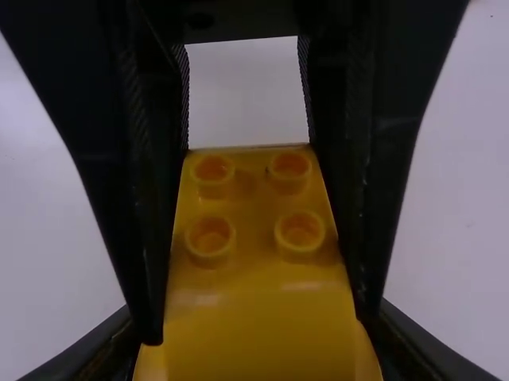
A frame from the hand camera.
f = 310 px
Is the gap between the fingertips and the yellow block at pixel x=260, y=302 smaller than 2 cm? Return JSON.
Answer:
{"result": false}
